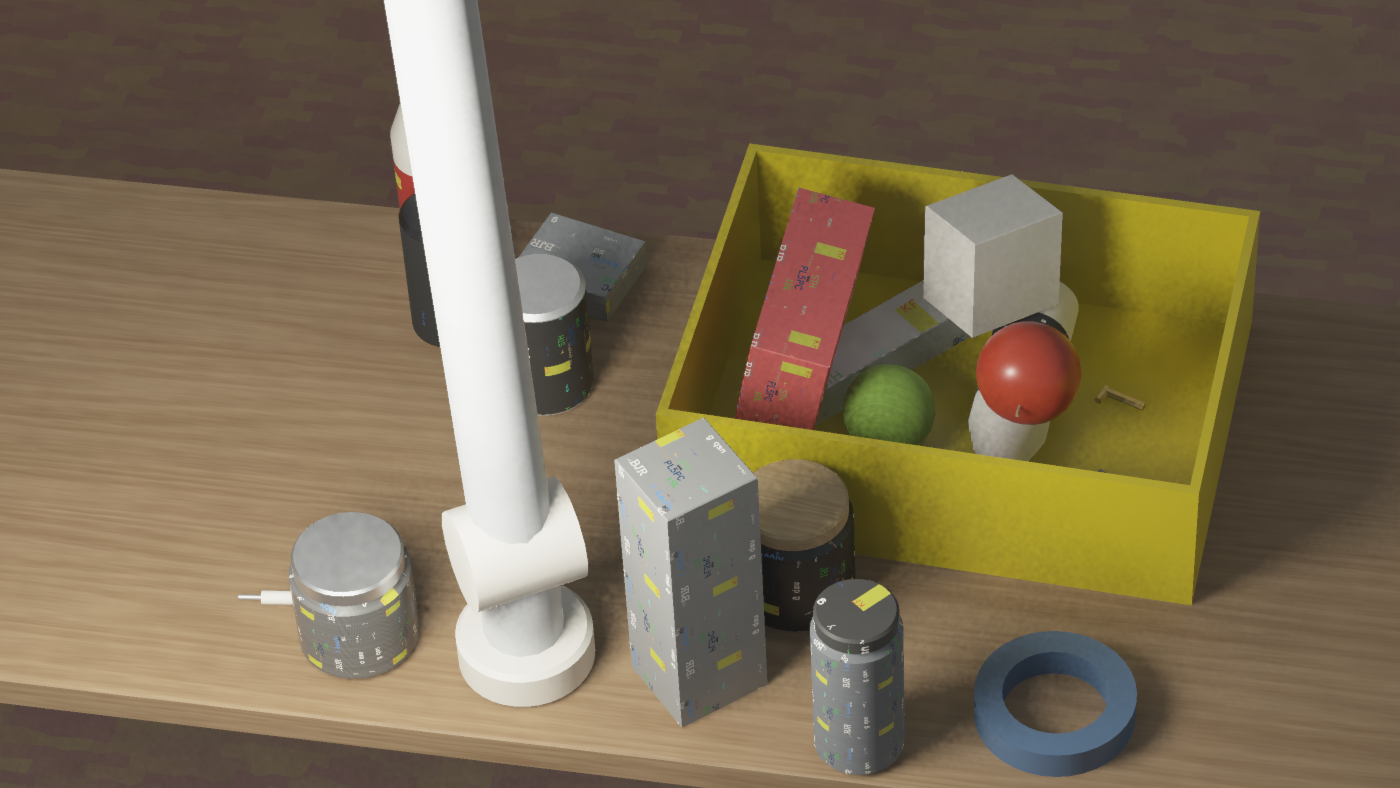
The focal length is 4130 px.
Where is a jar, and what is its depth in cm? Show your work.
Pixel: (802, 539)
Edge pixels: (801, 460), (812, 617)
Size in the image = sqrt((812 - 801)**2 + (617 - 460)**2) = 157 px
Actual size ~ 11.4 cm
Depth = focal length * actual size / size in the image = 4130 * 11.4 / 157 = 299.9 cm
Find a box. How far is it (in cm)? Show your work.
Pixel: (692, 571)
Edge pixels: (624, 578), (761, 567)
Size in the image = sqrt((761 - 624)**2 + (578 - 567)**2) = 137 px
Actual size ~ 10.1 cm
Depth = focal length * actual size / size in the image = 4130 * 10.1 / 137 = 304.5 cm
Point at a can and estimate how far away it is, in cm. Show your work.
Pixel: (556, 331)
Edge pixels: (547, 254), (570, 409)
Size in the image = sqrt((570 - 547)**2 + (409 - 254)**2) = 157 px
Actual size ~ 12.3 cm
Depth = focal length * actual size / size in the image = 4130 * 12.3 / 157 = 323.6 cm
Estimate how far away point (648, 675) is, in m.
2.988
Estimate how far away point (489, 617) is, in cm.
296.4
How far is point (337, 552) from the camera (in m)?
2.977
